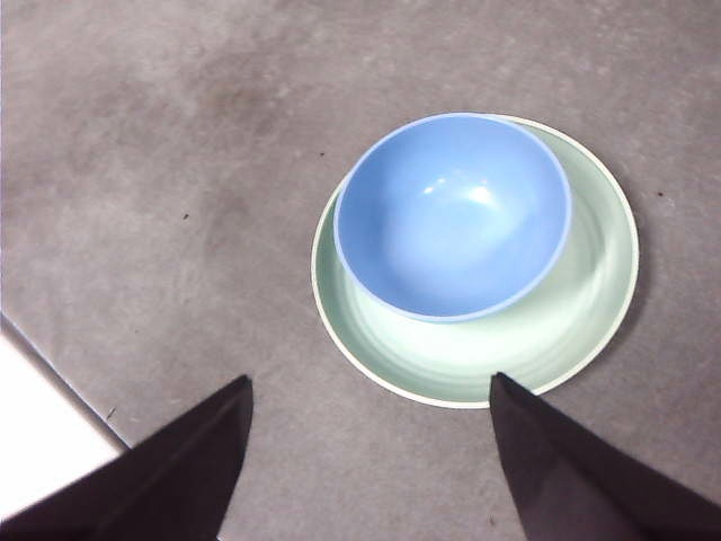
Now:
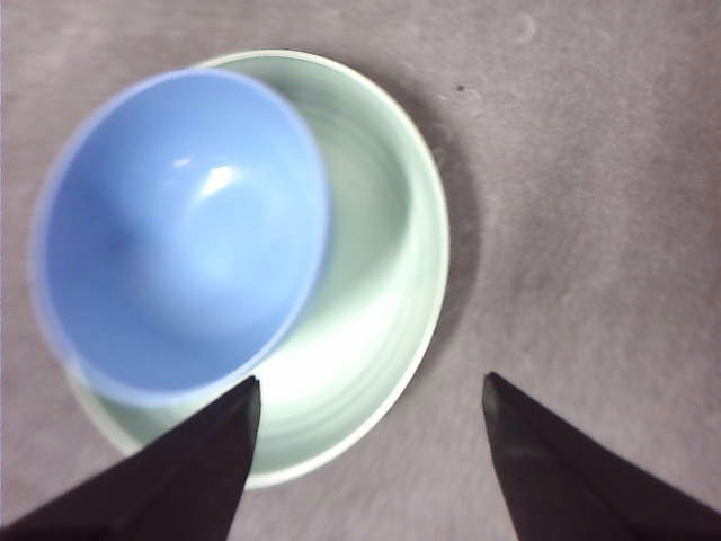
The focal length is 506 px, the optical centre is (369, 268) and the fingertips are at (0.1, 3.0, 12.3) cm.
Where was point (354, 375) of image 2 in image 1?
[517, 363]
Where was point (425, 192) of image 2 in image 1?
[620, 252]
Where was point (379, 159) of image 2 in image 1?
[583, 218]
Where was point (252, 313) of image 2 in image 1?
[455, 292]
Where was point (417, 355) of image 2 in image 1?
[579, 364]
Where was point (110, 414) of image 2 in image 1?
[323, 299]
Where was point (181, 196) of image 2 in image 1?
[436, 196]
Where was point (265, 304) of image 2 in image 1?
[466, 290]
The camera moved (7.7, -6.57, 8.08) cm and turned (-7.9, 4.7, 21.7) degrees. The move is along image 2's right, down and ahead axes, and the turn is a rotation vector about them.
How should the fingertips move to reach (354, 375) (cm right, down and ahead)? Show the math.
In image 1: (517, 363)
Lens distortion: small
Without the rotation = (517, 363) rotated by (7.9, -4.7, -21.7) degrees = (484, 241)
Parallax in y = 241 − 375 = -134 px
Pixels from centre = 241 − 268 = -27 px
Depth = (focal length × move down − pixels from centre × move ahead) / parallax = (506 × (-6.57) − (-27) × 8.08) / (-134) = (-3324.42 − (-218.16)) / (-134) = -3106.26 / (-134) = 23.2 cm
Right of the camera = (x − centre x) × depth / focal length = (354 − 369) × 23.2 / 506 = -0.7 cm
Down from the camera = (y − centre y) × depth / focal length = (375 − 268) × 23.2 / 506 = 4.9 cm
From the fingertips = (right, down, depth) − fingertips = (-0.7, 4.9, 23.2) − (0.1, 3.0, 12.3) = (-0.8, 1.9, 10.9) cm
Between the fingers? no
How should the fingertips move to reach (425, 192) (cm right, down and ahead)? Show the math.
In image 1: (620, 252)
Lens distortion: small
Without the rotation = (620, 252) rotated by (7.9, -4.7, -21.7) degrees = (541, 101)
Parallax in x = 541 − 425 = 116 px
Pixels from centre = 541 − 369 = 172 px
Depth = (focal length × move right − pixels from centre × move ahead) / parallax = (506 × 7.7 − 172 × 8.08) / 116 = (3896.2 − 1389.76) / 116 = 2506.44 / 116 = 21.6 cm
Right of the camera = (x − centre x) × depth / focal length = (425 − 369) × 21.6 / 506 = 2.4 cm
Down from the camera = (y − centre y) × depth / focal length = (192 − 268) × 21.6 / 506 = -3.2 cm
From the fingertips = (right, down, depth) − fingertips = (2.4, -3.2, 21.6) − (0.1, 3.0, 12.3) = (2.3, -6.2, 9.3) cm
Between the fingers? no
